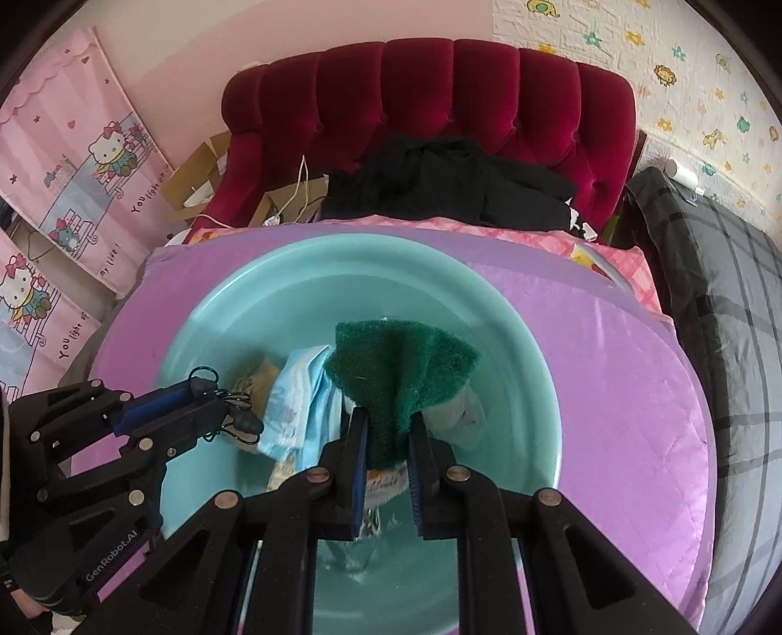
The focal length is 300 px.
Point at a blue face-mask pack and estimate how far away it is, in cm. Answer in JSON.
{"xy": [302, 417], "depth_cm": 17.6}
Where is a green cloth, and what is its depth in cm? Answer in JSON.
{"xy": [395, 367], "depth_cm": 10.9}
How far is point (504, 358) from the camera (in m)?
0.164
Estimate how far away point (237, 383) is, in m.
0.228
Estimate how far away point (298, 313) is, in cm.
23.6
